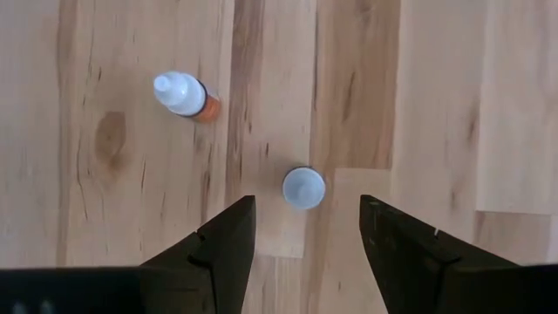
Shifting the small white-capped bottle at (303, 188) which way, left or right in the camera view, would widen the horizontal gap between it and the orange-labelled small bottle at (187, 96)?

right

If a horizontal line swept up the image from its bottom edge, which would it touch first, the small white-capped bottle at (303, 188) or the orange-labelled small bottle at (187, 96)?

the small white-capped bottle

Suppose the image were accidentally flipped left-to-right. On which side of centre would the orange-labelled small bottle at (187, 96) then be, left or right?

right

